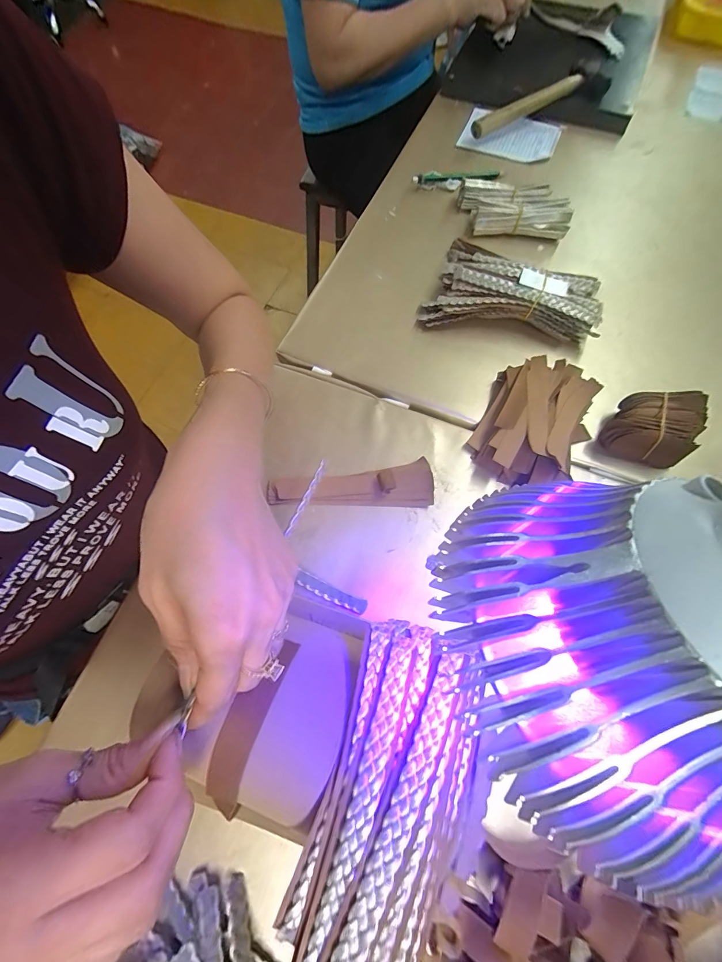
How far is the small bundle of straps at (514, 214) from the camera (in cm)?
46.3
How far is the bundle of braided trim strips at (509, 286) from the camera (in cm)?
41.7
